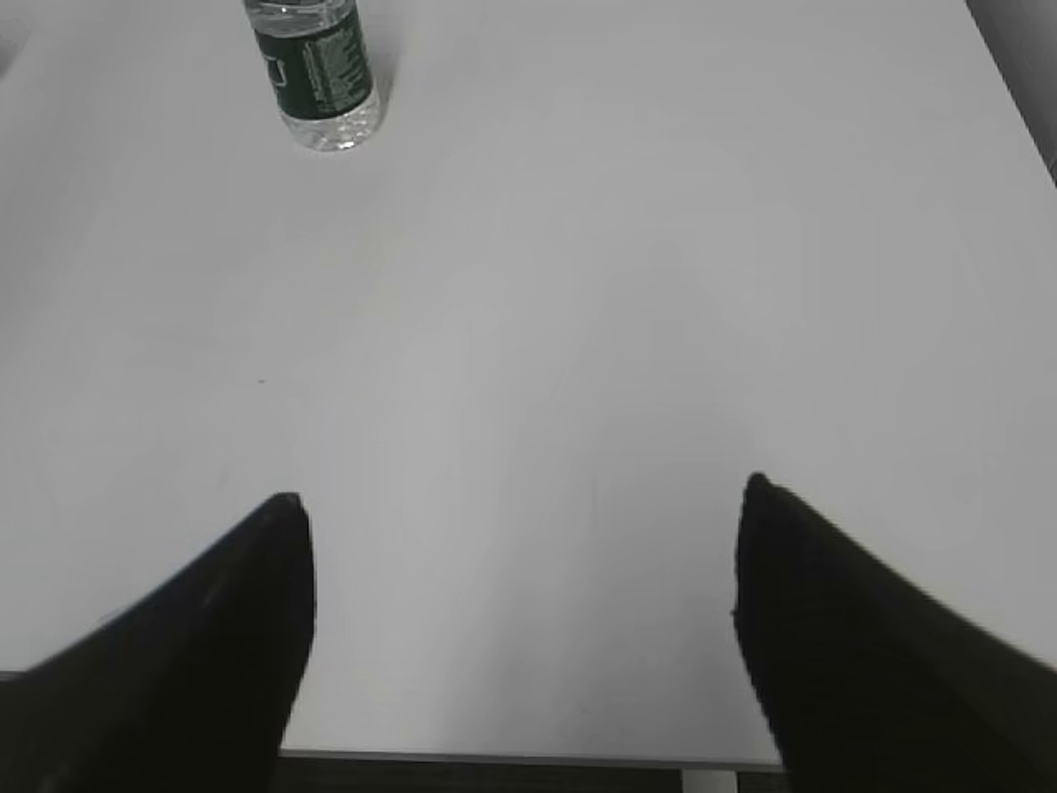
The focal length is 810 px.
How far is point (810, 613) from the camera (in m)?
0.094
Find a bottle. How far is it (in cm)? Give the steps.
Location: (309, 40)
Edge pixels: (272, 80), (365, 57)
Apparent span = sqrt((365 - 272)**2 + (80 - 57)**2) = 96 px
Actual span ~ 5.4 cm
Depth = focal length * actual span / apparent span = 810 * 5.4 / 96 = 45.6 cm
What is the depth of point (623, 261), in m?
0.441
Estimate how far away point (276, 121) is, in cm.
51.6
